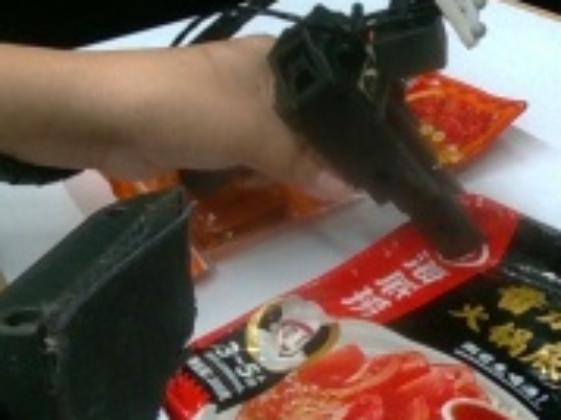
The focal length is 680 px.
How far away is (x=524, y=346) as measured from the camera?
275 millimetres

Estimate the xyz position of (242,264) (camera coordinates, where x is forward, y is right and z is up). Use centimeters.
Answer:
(37.0, -1.8, -2.9)

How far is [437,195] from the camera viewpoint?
31.7cm

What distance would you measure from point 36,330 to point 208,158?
24.9 cm

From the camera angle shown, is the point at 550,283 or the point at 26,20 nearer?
the point at 550,283

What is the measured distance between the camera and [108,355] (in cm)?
7.6

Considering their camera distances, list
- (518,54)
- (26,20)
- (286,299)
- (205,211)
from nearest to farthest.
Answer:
1. (286,299)
2. (205,211)
3. (518,54)
4. (26,20)

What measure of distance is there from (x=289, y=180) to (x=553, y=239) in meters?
0.131

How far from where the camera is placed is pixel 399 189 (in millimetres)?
303

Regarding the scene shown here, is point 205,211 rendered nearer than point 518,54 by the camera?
Yes

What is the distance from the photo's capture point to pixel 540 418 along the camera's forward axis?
24.6 centimetres

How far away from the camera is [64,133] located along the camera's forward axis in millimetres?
305

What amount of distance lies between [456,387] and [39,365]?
0.223 m

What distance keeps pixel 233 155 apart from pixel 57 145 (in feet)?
0.241

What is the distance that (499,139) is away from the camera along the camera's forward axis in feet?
1.449

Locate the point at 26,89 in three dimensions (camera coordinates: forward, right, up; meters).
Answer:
(0.297, -0.102, 0.050)

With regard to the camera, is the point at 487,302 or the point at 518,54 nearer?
the point at 487,302

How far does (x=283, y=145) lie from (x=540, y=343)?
0.461 feet

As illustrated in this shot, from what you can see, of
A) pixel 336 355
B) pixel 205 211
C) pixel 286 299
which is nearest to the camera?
pixel 336 355

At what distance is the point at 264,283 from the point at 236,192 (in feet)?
0.204

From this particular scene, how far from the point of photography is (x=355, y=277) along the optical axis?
323mm

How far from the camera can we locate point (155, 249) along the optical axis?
0.085 meters

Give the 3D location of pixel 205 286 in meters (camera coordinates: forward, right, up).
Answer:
(0.361, -0.037, -0.039)
